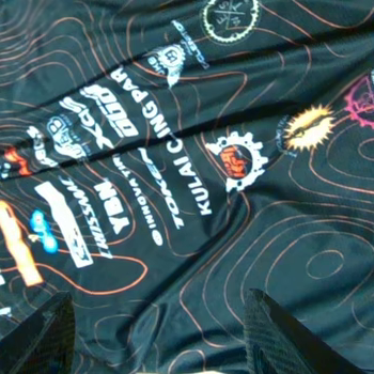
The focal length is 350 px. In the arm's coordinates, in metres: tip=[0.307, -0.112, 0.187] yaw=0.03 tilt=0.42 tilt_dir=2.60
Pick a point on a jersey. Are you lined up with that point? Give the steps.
Jersey: pixel (192, 160)
Where the gripper would land: (246, 187)
Offset right in the picture ≈ -0.044 m
Offset up in the picture ≈ 0.019 m
Picture right, in the arm's axes = (cos(yaw), sin(yaw)) = (cos(0.03), sin(0.03)) = (1.000, 0.030)
Picture up, in the arm's axes = (-sin(yaw), cos(yaw)) = (-0.030, 1.000)
Move = offset right · picture right + offset up · picture up = -0.044 · (1.000, 0.030) + 0.019 · (-0.030, 1.000) = (-0.045, 0.018) m
Target = tip + move = (0.307, -0.112) + (-0.045, 0.018) = (0.262, -0.094) m
Distance to move = √((-0.045)² + 0.018²) = 0.048 m
Lined up (within 0.02 m)? 0.048 ≥ 0.02, so no
